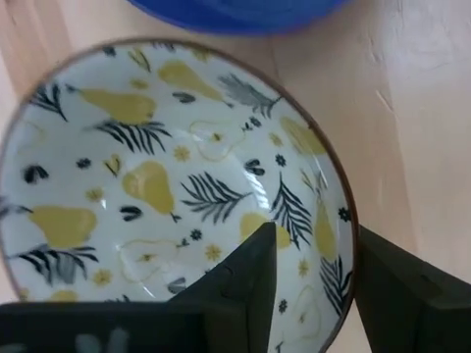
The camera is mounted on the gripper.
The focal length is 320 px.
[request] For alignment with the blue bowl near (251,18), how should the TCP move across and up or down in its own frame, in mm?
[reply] Go 22 mm left and 71 mm up.
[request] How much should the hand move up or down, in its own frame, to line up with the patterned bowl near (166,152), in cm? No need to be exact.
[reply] It's 2 cm up.
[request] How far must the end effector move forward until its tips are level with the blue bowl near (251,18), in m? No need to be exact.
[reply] 0.05 m forward.
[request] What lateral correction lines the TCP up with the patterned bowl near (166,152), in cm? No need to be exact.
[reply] Probably 6 cm left.
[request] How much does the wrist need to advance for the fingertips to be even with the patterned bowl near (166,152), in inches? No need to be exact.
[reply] Something like 1 in.
